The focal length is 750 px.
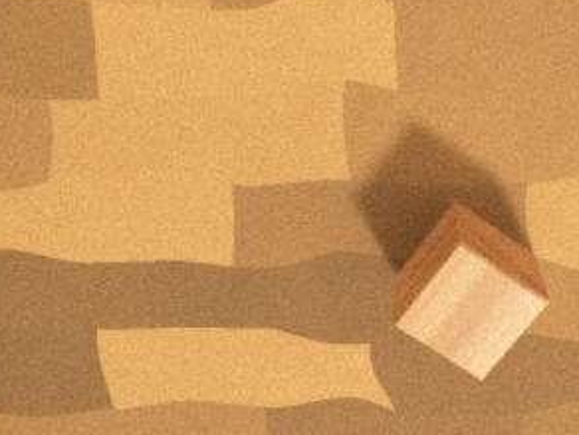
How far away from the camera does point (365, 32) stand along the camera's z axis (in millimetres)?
198

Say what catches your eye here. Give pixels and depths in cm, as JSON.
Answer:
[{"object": "cube", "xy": [468, 290], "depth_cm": 18.9}]

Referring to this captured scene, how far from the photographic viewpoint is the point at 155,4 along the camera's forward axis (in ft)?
0.674

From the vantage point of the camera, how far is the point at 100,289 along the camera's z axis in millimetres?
242

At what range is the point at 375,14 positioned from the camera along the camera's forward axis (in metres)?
0.196

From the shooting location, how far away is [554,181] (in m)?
0.204
